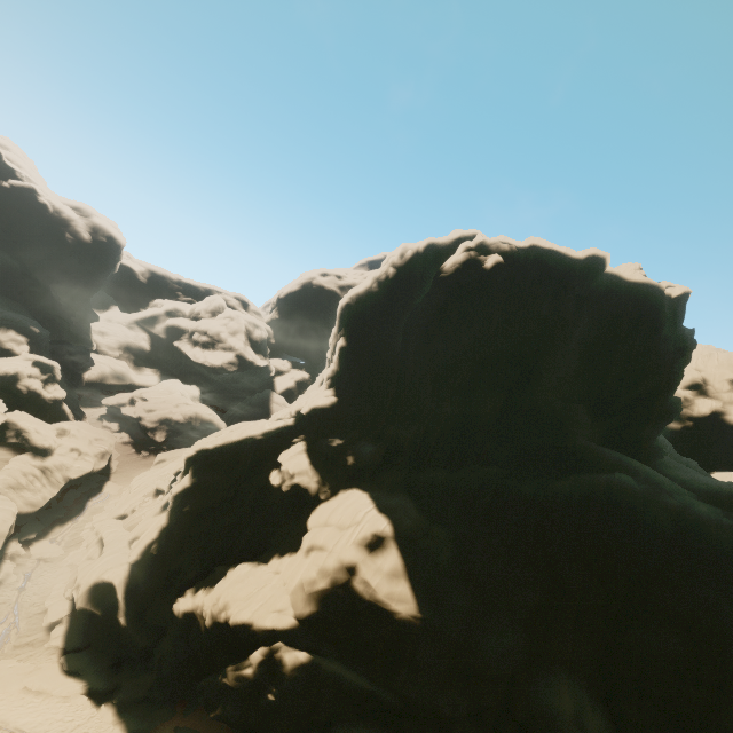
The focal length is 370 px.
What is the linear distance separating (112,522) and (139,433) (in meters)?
26.4

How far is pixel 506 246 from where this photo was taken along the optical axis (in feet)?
102

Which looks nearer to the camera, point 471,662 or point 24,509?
point 471,662

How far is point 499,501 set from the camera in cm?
2945

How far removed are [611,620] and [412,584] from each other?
44.3ft

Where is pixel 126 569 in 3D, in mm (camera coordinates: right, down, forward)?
(-20418, 17299, 31188)

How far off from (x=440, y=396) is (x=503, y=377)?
6.06 metres

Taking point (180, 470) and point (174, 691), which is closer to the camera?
point (174, 691)

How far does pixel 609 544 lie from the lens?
25641 millimetres

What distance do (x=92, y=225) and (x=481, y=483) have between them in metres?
84.5

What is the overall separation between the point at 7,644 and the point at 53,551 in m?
10.0

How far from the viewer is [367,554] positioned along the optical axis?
959 inches

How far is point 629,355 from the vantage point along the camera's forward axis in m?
34.4

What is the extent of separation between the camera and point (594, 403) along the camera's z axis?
113 ft

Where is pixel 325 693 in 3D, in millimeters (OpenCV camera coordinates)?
(-2392, 19238, 21562)

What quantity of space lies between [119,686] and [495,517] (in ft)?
100.0

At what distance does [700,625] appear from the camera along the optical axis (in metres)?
21.1

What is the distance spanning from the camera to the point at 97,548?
3428 cm

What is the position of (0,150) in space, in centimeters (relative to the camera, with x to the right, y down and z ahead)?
(-6212, -3665, 6222)

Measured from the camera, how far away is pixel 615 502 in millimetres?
26844

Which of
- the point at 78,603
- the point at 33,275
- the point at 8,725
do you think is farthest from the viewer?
the point at 33,275

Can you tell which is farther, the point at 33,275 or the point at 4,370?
the point at 33,275

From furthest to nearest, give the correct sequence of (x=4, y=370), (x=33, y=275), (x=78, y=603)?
(x=33, y=275), (x=4, y=370), (x=78, y=603)
